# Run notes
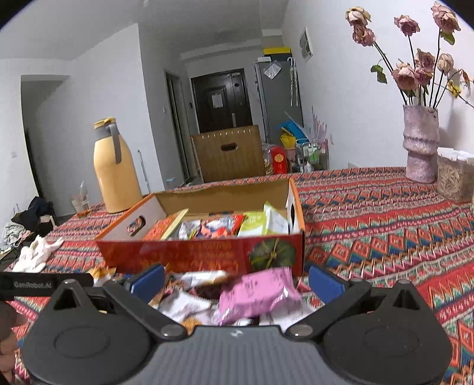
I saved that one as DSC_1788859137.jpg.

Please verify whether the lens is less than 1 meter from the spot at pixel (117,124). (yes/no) no
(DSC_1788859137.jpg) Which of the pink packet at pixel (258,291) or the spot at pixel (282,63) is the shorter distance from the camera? The pink packet at pixel (258,291) is closer.
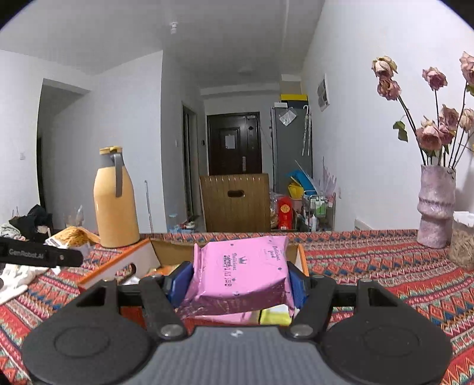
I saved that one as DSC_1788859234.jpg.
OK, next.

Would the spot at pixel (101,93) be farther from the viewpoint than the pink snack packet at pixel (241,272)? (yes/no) yes
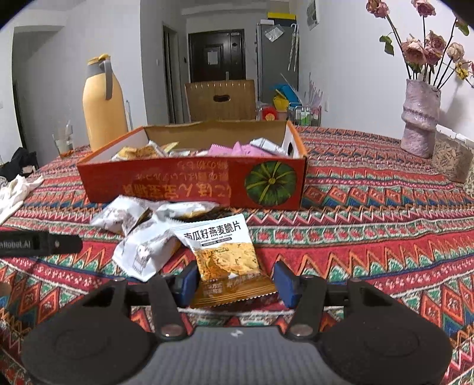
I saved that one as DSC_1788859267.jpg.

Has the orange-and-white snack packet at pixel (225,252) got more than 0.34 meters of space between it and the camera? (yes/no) no
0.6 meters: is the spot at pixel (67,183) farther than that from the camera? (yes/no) no
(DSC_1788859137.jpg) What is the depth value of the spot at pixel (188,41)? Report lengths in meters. It's 3.18 meters away.
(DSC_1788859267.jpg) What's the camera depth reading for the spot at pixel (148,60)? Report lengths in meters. Maybe 2.23 meters.
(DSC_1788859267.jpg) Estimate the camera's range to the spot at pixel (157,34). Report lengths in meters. It's about 2.26 meters away.
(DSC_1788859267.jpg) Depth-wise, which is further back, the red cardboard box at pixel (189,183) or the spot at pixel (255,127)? The spot at pixel (255,127) lies farther out.
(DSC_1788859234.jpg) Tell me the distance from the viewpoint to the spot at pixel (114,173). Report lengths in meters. Roughly 0.57 meters.
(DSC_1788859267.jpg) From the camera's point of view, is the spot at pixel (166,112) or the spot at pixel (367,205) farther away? The spot at pixel (166,112) is the more distant one.
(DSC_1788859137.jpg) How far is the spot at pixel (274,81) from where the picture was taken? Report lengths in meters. Its depth is about 2.62 meters.
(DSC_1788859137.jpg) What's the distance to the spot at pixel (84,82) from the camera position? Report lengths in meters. 2.23 meters.
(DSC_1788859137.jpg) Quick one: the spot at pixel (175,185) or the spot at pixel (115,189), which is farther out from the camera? It's the spot at pixel (175,185).
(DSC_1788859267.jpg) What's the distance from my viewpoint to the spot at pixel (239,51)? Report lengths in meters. I'd say 3.73 meters.
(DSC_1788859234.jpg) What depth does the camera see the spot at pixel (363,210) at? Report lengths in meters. Roughly 1.30 meters from the viewpoint.
